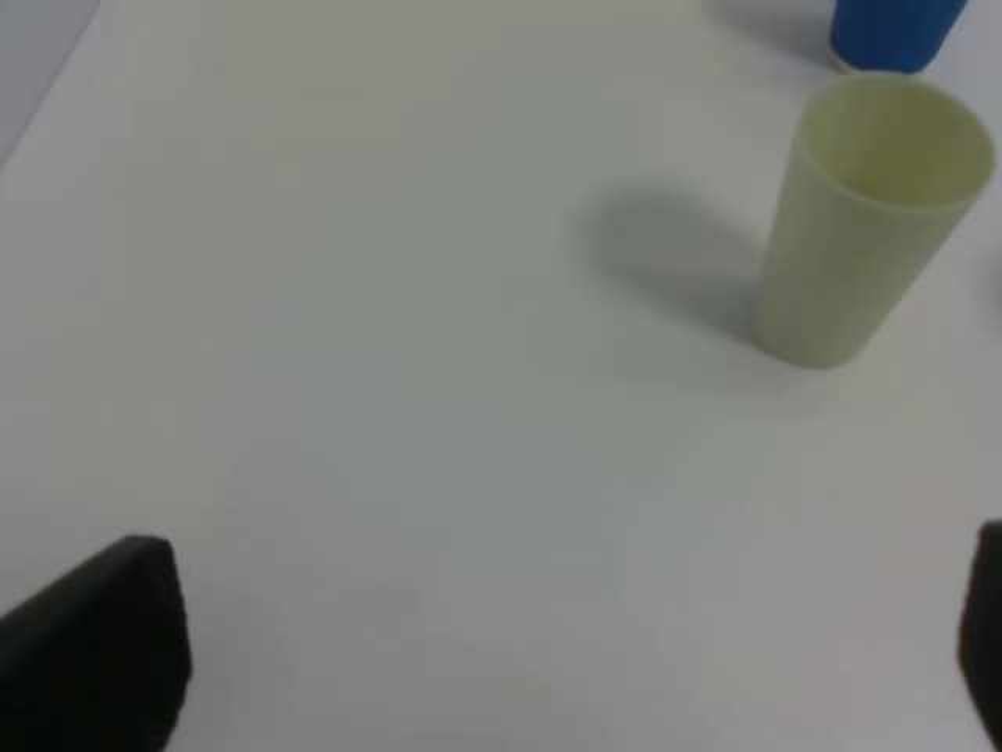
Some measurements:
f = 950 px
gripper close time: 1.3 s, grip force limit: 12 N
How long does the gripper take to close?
The gripper takes 1.3 s to close.

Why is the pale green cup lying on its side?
It isn't on its side; it's standing upright with the open end up.

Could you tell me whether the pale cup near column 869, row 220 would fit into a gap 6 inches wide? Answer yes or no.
yes

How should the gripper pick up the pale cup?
Close the fingers gently around its sides so the wall doesn't get squashed.

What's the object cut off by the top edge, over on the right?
a blue cup

